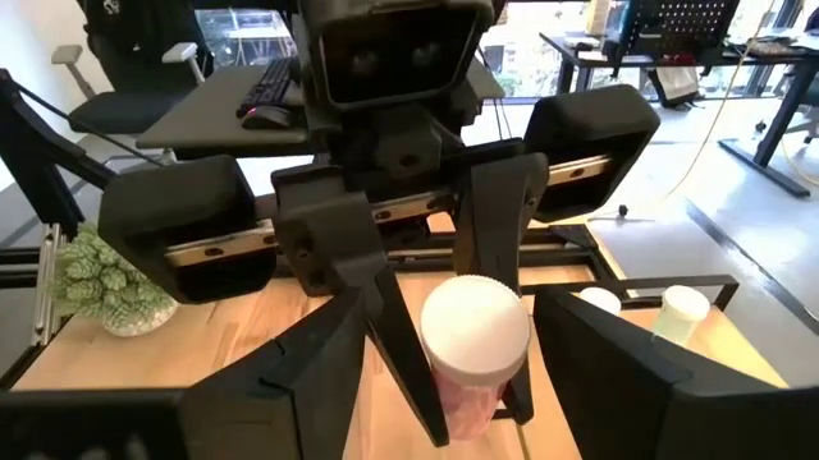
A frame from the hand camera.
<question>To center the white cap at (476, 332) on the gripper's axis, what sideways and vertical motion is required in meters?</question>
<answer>Right: 0.003 meters, down: 0.001 meters.</answer>
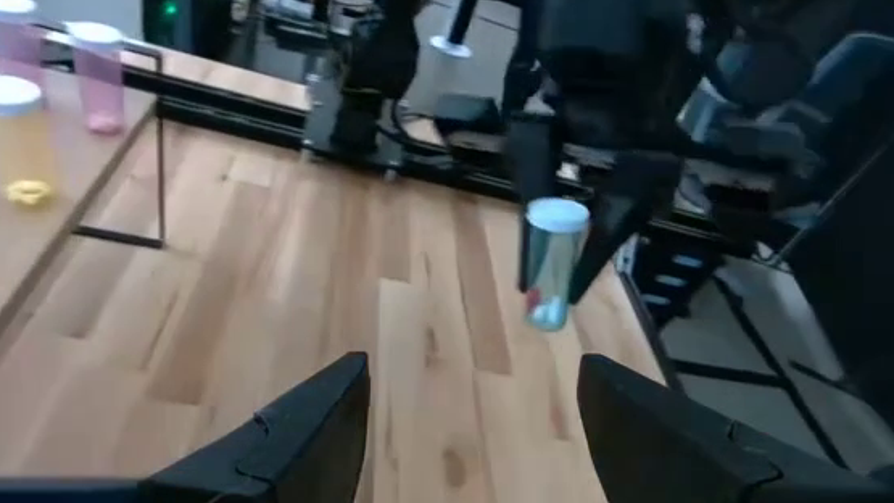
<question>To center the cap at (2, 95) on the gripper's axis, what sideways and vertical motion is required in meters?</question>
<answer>Left: 0.208 meters, up: 0.057 meters.</answer>
